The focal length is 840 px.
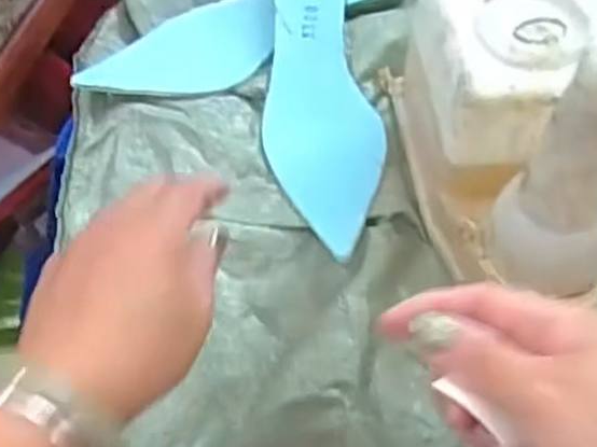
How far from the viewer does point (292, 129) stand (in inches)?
21.99

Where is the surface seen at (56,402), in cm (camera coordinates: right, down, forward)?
(-9.2, 6.8, 31.5)

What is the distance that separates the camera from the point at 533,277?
446mm

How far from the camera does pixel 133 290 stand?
0.344m

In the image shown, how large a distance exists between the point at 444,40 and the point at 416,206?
4.32 inches

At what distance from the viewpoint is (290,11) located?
23.49 inches

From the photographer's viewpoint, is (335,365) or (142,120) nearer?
(335,365)

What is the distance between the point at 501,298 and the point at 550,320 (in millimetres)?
23

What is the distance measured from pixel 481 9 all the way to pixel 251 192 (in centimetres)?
17.7

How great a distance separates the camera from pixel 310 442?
1.491 ft

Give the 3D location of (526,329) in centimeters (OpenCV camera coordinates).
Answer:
(8.4, 3.9, 30.6)

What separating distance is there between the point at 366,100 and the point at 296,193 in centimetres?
8.6

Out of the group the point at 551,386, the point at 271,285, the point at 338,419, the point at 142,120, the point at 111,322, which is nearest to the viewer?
the point at 551,386

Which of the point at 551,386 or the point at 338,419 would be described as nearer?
the point at 551,386

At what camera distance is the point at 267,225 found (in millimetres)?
520

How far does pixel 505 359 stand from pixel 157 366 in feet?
0.461

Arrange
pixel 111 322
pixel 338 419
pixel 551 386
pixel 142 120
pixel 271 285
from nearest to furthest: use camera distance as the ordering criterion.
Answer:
1. pixel 551 386
2. pixel 111 322
3. pixel 338 419
4. pixel 271 285
5. pixel 142 120

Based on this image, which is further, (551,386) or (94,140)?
(94,140)

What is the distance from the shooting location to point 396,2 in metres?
0.596

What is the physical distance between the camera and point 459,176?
49.6cm

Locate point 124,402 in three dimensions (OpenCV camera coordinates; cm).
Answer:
(-6.9, 7.1, 32.9)

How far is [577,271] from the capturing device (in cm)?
44.2

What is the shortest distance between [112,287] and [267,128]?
0.242 metres
